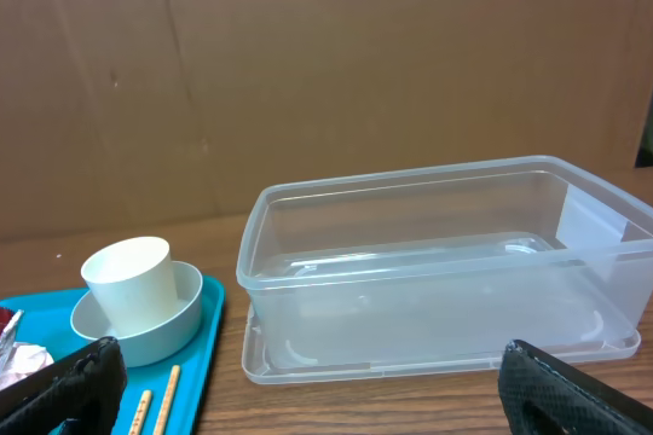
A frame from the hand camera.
- To widen the gripper's gap from the teal tray seen at column 45, row 331, is a move to the left or to the right needed?
= right
- Sideways direction to move the gripper away from the small white cup seen at column 128, row 270?
= right
